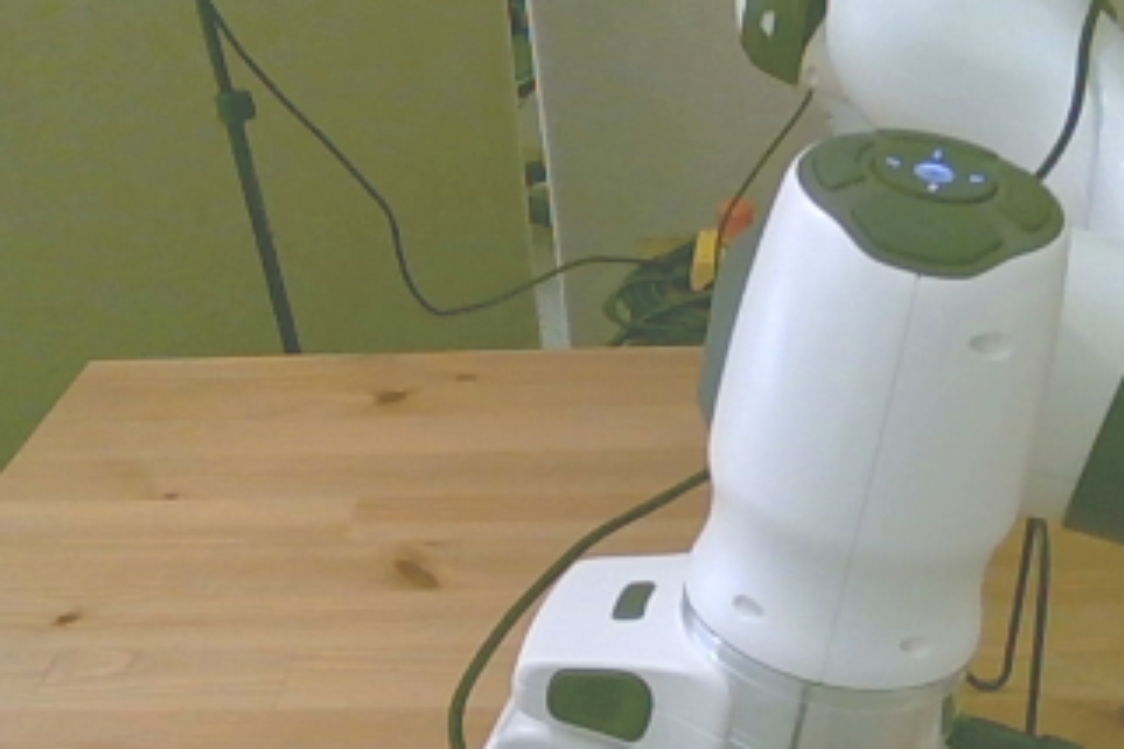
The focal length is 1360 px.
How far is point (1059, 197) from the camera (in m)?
0.349
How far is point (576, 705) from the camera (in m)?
0.396
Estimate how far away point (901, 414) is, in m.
0.329
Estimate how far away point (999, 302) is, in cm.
32.3
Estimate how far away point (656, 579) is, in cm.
42.6
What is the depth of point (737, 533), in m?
0.370
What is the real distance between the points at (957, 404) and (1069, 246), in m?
0.059
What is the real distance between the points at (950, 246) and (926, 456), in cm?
5.1
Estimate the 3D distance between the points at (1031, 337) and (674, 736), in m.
0.151
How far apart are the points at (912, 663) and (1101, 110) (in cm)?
26.7
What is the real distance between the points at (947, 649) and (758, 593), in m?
0.054
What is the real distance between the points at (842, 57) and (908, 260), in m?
0.301
